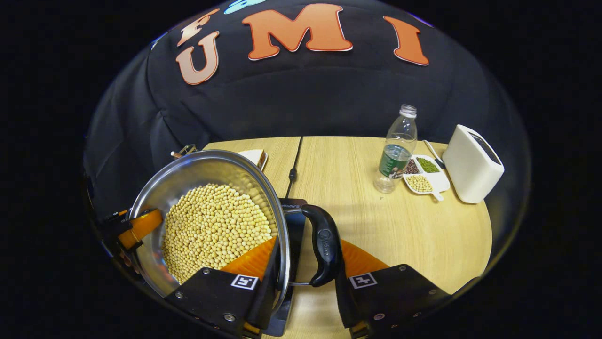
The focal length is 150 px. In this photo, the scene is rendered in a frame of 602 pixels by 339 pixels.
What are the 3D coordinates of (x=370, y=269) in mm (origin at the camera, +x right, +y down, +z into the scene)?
(45, 71, 71)

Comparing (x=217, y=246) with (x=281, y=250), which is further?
(x=217, y=246)

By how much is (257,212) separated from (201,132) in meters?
0.79

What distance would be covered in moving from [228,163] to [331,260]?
16.7 cm

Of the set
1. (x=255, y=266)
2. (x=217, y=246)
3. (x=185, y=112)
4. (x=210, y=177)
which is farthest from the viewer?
(x=185, y=112)

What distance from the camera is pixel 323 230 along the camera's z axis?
11.1 centimetres

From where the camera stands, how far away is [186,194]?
20.1 cm

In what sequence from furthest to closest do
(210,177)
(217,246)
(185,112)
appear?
(185,112) → (210,177) → (217,246)

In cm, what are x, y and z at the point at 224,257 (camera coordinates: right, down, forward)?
(-9.6, 11.8, 14.1)

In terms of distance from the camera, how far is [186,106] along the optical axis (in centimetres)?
53.1

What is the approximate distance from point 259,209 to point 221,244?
7.6 cm

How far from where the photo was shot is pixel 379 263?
76 millimetres

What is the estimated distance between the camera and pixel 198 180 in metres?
0.20

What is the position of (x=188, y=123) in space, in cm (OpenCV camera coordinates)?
(-63.1, -31.4, 62.1)

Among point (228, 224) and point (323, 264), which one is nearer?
point (323, 264)

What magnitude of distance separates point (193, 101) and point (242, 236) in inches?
30.50

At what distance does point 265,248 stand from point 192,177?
7.29 inches

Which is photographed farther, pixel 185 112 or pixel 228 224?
pixel 185 112

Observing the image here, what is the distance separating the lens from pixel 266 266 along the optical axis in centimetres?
8.2

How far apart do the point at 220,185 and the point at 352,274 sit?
0.22 metres

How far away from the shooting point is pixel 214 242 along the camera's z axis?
15.2 centimetres

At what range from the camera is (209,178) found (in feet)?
0.67

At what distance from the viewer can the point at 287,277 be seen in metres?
0.08
